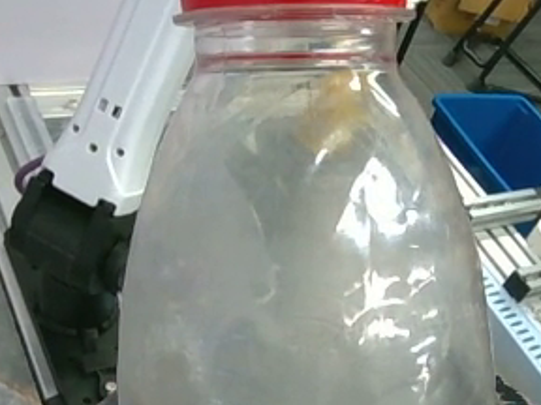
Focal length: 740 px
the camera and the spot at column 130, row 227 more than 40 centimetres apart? yes
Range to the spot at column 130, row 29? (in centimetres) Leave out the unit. 48.5
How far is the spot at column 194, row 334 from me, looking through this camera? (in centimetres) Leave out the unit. 9.1
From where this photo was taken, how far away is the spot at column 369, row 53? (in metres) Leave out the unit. 0.094
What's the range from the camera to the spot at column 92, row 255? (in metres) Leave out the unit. 0.512
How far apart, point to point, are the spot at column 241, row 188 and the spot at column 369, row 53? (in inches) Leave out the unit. 0.9
